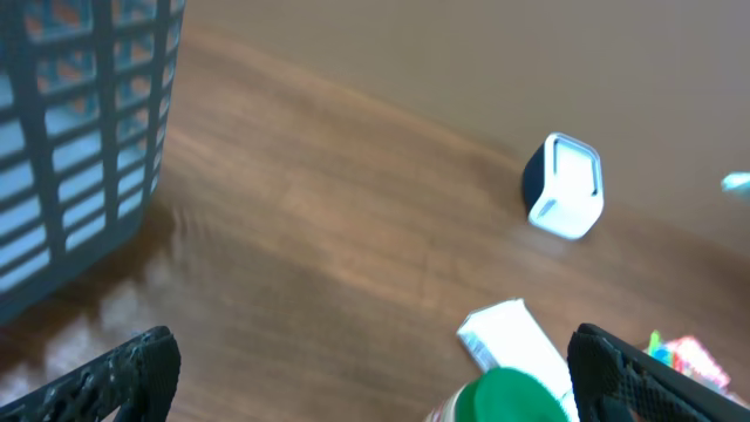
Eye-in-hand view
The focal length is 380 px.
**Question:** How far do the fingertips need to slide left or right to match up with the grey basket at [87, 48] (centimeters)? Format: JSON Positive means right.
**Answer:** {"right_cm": -12.4}

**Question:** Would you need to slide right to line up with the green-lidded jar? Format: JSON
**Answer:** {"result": true}

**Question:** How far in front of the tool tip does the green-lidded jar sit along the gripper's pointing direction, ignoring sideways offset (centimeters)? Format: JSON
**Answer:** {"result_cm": 7.9}

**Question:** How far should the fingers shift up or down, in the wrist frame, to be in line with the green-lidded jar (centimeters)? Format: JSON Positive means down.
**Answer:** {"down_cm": 12.0}

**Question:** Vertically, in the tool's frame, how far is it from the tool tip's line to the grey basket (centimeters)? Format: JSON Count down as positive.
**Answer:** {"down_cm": -6.4}

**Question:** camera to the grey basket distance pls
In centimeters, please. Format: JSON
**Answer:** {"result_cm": 16.2}

